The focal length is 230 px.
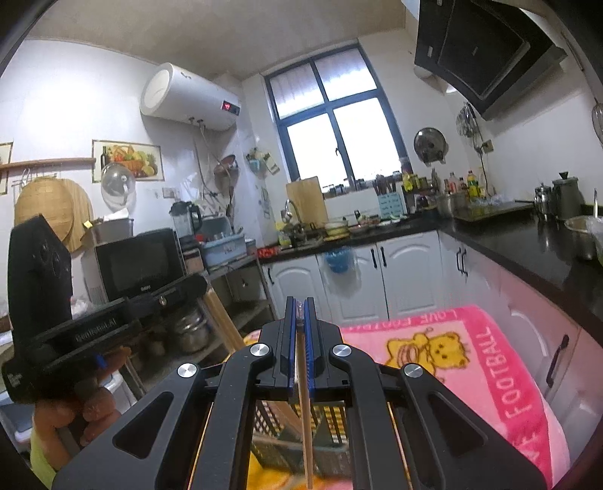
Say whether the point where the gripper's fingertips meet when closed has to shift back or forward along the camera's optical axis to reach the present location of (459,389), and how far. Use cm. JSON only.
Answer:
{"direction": "forward", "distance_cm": 17.0}

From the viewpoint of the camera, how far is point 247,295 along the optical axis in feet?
5.870

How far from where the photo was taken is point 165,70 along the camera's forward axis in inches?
41.07

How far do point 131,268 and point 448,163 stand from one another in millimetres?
2221

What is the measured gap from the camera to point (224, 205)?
1936 mm

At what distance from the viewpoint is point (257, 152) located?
6.579ft

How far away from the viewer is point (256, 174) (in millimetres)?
2069

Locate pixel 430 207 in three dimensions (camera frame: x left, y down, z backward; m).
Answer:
(-0.986, -0.299, -1.522)

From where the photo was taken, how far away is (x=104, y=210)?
94.9 cm

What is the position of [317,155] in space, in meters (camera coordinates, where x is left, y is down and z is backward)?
(-0.168, -0.876, -2.095)

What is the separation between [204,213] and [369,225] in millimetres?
1287

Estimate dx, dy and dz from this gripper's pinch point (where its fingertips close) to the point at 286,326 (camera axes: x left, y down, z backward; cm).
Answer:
(0.7, -0.2, 3.3)

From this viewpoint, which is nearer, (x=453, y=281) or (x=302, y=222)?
(x=453, y=281)

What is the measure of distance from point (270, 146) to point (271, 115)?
0.361 metres

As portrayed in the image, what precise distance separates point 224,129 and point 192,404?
88.08 inches

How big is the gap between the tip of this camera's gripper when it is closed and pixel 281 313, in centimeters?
167.7

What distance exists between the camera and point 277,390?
65 millimetres

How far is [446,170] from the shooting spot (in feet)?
5.130

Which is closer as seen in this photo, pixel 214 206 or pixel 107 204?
pixel 107 204

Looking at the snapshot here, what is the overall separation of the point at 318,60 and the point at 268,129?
0.997 meters

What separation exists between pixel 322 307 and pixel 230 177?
1.317 metres

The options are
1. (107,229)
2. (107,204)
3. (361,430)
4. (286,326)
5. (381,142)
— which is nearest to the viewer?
(361,430)

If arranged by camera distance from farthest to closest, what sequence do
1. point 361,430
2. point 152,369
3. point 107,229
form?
1. point 152,369
2. point 107,229
3. point 361,430

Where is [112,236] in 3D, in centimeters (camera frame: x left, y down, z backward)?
(77.4, -4.5, -72.9)

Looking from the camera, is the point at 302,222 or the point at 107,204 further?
the point at 302,222

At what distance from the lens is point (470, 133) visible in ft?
4.022

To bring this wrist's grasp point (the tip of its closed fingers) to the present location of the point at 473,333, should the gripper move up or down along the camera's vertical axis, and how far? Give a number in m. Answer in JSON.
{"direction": "down", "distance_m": 0.183}
